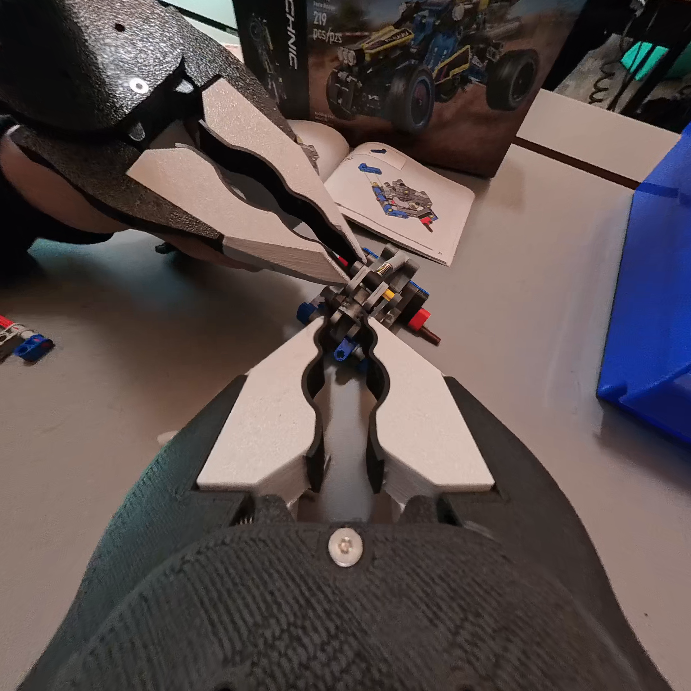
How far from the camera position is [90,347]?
17.5 cm

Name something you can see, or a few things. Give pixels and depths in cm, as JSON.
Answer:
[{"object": "open instruction booklet", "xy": [403, 198], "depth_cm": 25.4}, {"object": "toy brick assembly", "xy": [377, 295], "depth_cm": 14.2}, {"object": "toy box", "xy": [411, 75], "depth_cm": 23.8}, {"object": "grey tabletop", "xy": [542, 299], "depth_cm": 22.1}]

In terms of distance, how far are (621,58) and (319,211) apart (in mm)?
2500

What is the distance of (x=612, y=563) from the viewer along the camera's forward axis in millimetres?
142

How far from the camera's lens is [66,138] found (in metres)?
0.106

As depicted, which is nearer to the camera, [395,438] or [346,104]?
[395,438]

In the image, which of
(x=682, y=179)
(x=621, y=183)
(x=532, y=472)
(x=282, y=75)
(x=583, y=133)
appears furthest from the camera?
(x=583, y=133)

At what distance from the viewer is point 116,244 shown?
214 mm

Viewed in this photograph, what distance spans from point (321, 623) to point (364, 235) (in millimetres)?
237

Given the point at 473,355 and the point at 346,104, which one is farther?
the point at 346,104

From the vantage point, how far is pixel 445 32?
0.699 ft

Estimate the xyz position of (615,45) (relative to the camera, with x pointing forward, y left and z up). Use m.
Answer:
(1.622, -1.511, 1.676)

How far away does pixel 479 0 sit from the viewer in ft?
0.645

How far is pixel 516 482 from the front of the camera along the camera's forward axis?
0.210 ft

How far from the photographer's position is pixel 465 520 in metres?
0.057

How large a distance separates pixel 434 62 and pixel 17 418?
0.364 meters

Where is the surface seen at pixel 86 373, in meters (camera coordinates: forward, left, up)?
(0.167, 0.149, -0.016)

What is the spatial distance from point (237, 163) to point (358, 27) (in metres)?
0.194
